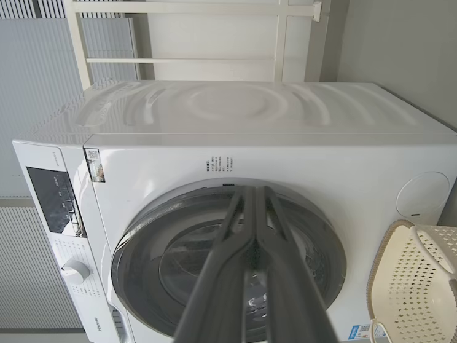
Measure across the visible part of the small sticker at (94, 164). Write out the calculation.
True size ≈ 6.0 cm
Endpoints: (91, 148), (98, 182)
Apparent size = √((98 − 91)² + (182 − 148)²) = 35 px
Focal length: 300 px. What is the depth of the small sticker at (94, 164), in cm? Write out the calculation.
Depth = focal length × true size / apparent size = 300 × 6.0 / 35 = 51.4 cm
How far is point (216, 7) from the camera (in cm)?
103.5
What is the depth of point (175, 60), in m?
1.199
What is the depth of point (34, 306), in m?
1.982
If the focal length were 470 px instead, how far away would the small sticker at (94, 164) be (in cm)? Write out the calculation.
Depth = focal length × true size / apparent size = 470 × 6.0 / 35 = 80.6 cm
